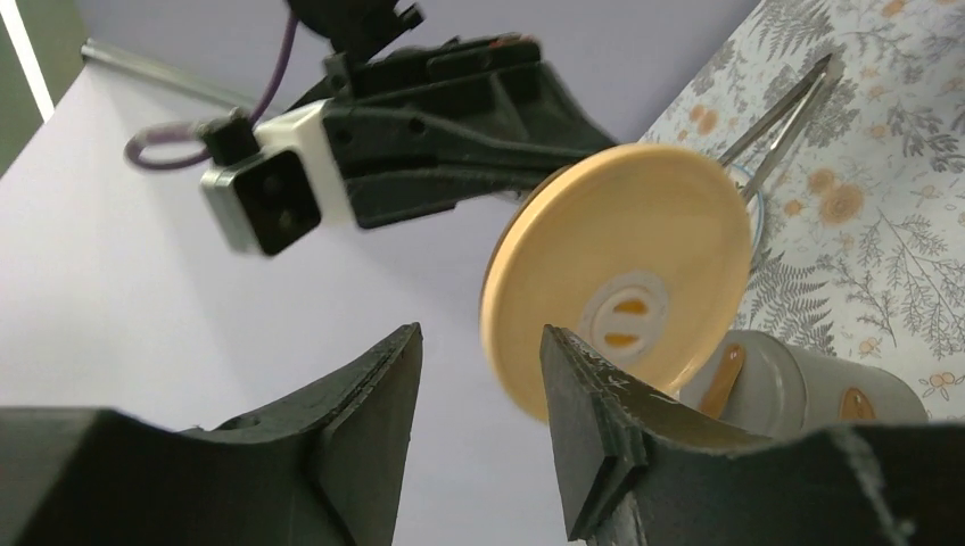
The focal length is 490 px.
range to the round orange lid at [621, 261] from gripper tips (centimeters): 6.5
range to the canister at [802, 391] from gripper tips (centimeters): 31.0
